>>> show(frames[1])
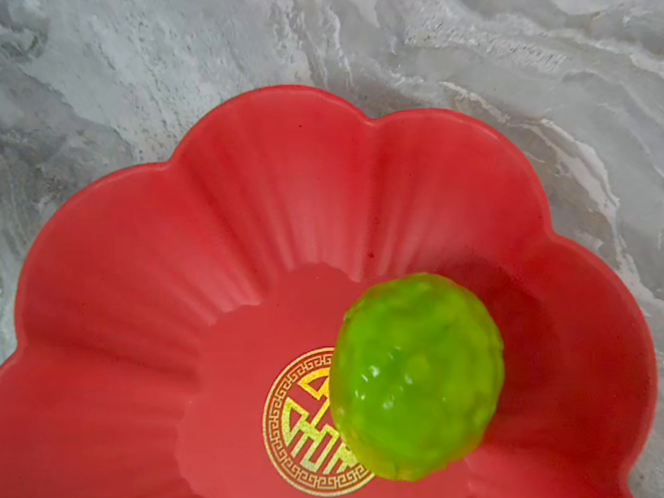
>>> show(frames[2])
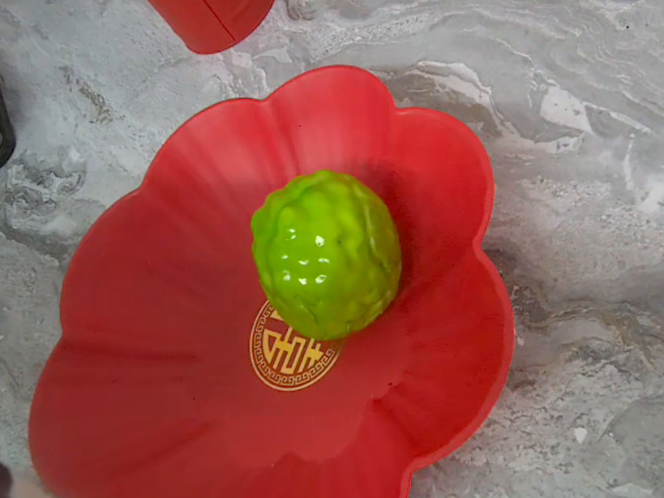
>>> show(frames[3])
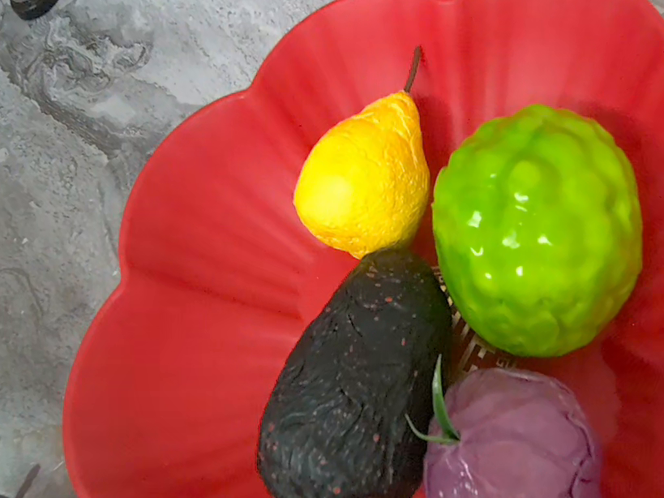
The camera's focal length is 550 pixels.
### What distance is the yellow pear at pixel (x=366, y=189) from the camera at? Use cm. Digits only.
19.4

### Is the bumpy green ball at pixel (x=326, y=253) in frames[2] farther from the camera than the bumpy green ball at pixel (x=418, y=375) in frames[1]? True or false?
True

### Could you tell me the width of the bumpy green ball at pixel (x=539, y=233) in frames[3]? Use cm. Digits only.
5.9

